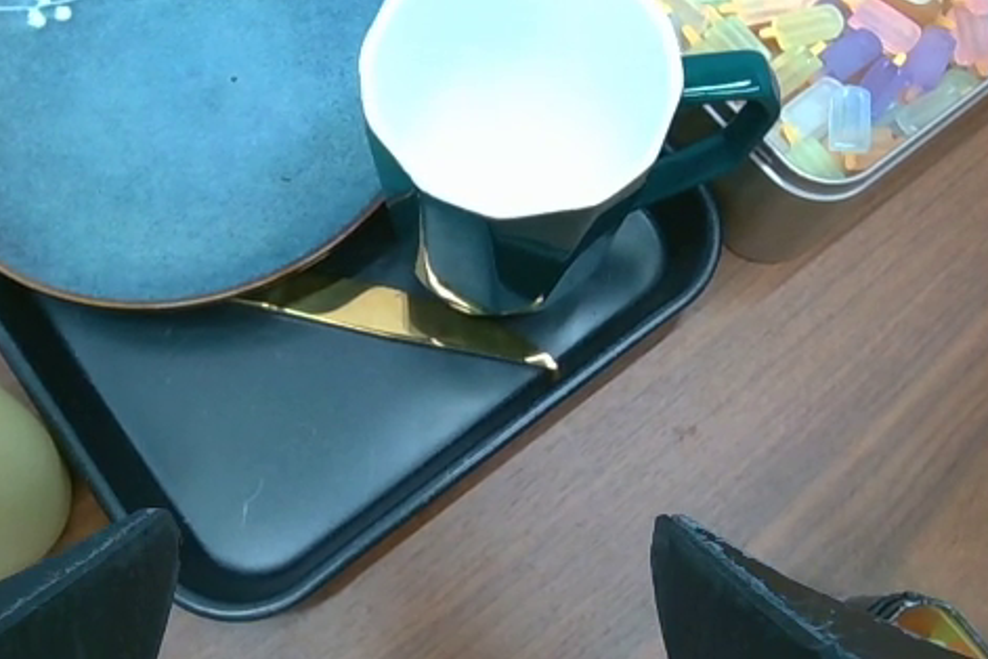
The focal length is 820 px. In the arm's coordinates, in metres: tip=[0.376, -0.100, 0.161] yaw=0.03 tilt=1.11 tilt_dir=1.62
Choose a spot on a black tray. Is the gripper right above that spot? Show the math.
Black tray: pixel (292, 437)
Going straight down, the gripper lands at: (450, 576)
Offset right in the image ≈ -0.059 m
Offset up in the image ≈ 0.051 m
Image right, in the arm's axes = (cos(yaw), sin(yaw)) = (cos(0.03), sin(0.03)) = (1.000, 0.030)
Image up, in the arm's axes = (-sin(yaw), cos(yaw)) = (-0.030, 1.000)
Move = offset right · image right + offset up · image up = -0.059 · (1.000, 0.030) + 0.051 · (-0.030, 1.000) = (-0.061, 0.049) m
Target = tip + move = (0.376, -0.100) + (-0.061, 0.049) = (0.315, -0.051) m
Distance to move = √((-0.061)² + 0.049²) = 0.078 m
Lined up (within 0.02 m)? 0.078 ≥ 0.02, so no
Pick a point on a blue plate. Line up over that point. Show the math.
Blue plate: pixel (131, 97)
Going straight down, the gripper lands at: (450, 576)
Offset right in the image ≈ -0.128 m
Offset up in the image ≈ 0.188 m
Image right, in the arm's axes = (cos(yaw), sin(yaw)) = (cos(0.03), sin(0.03)) = (1.000, 0.030)
Image up, in the arm's axes = (-sin(yaw), cos(yaw)) = (-0.030, 1.000)
Move = offset right · image right + offset up · image up = -0.128 · (1.000, 0.030) + 0.188 · (-0.030, 1.000) = (-0.134, 0.184) m
Target = tip + move = (0.376, -0.100) + (-0.134, 0.184) = (0.242, 0.084) m
Distance to move = √((-0.134)² + 0.184²) = 0.228 m
Lined up before the move (within 0.02 m)? 0.228 ≥ 0.02, so no
